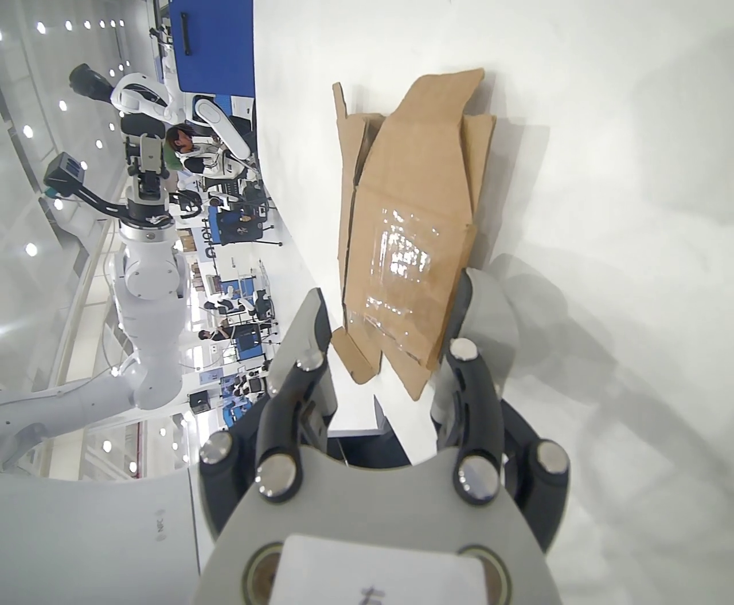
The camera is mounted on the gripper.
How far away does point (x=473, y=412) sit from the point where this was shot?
About 69 millimetres

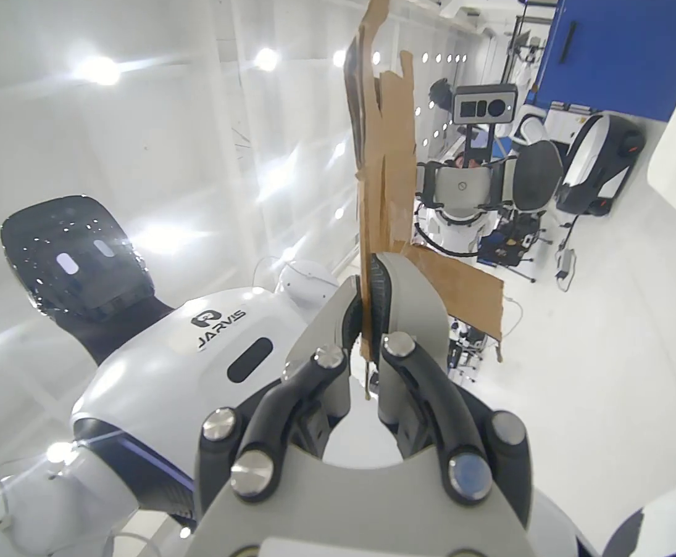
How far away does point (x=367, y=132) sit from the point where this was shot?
About 119 millimetres

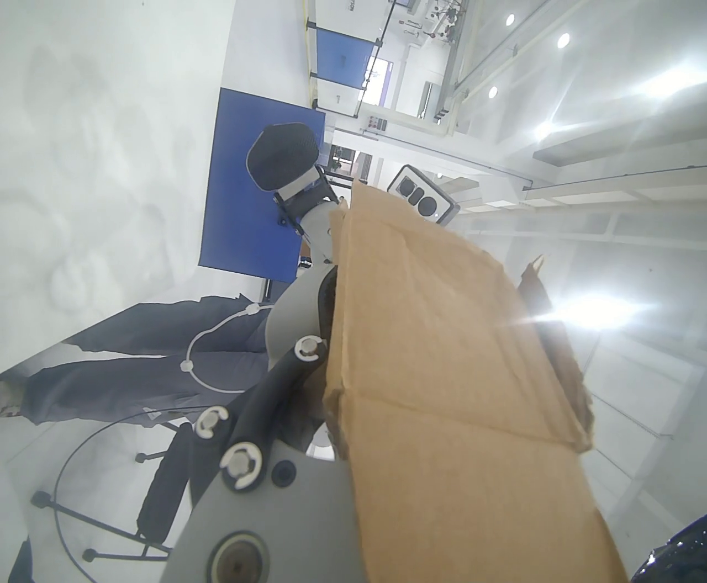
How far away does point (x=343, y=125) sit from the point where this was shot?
About 5776 millimetres

